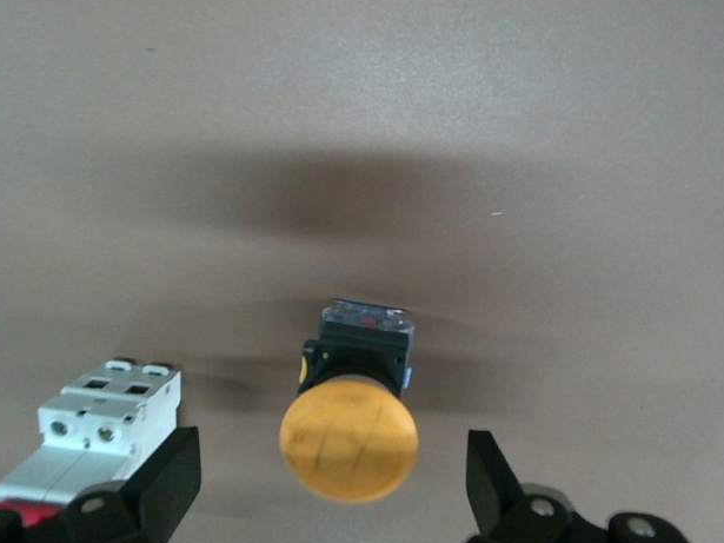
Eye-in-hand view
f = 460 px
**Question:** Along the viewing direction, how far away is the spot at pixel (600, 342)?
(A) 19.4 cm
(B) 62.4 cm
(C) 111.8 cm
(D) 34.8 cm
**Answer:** A

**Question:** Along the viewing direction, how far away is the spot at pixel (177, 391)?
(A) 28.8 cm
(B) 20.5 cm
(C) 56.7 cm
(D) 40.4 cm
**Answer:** B

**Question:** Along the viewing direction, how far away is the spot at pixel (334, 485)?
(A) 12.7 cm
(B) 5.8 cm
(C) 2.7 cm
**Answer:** A

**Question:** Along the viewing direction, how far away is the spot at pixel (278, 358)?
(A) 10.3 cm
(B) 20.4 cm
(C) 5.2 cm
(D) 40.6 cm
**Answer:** B

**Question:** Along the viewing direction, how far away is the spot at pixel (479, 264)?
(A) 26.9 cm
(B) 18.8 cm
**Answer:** B

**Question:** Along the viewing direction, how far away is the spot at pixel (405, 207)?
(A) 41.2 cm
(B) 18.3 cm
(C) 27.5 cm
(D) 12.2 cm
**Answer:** B

